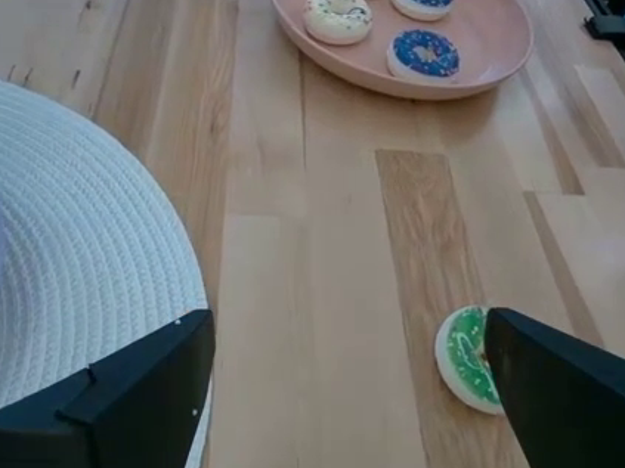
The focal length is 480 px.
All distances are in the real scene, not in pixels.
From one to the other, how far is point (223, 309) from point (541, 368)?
153 mm

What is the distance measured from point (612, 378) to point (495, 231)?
207 mm

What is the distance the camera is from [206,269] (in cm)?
22.4

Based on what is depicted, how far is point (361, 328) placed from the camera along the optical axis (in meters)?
0.219

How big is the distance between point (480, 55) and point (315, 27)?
0.406 feet

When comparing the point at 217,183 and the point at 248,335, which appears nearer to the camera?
the point at 248,335

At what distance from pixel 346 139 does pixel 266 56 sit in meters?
0.088

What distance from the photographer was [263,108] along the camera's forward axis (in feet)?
0.967

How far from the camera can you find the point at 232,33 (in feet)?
1.097

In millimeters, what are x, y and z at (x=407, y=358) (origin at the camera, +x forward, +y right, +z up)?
(214, 43, -56)

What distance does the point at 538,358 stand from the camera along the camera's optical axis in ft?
0.276

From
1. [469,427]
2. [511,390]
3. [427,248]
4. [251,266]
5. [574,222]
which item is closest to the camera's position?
[511,390]

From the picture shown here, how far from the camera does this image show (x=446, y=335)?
0.205 meters

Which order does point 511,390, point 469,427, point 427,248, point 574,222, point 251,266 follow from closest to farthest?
point 511,390 < point 469,427 < point 251,266 < point 427,248 < point 574,222

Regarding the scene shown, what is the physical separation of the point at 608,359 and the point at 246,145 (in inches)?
8.92

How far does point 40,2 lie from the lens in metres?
0.321

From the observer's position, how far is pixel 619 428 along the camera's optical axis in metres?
0.066

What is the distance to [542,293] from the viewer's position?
0.247 metres

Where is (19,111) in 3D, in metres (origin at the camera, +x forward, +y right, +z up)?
(0.259, -0.158, 0.066)

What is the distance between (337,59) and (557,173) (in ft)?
0.511

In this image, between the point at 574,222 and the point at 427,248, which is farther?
the point at 574,222

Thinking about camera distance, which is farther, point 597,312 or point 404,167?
point 404,167

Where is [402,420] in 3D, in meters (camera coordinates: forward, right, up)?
(0.197, 0.038, -0.078)
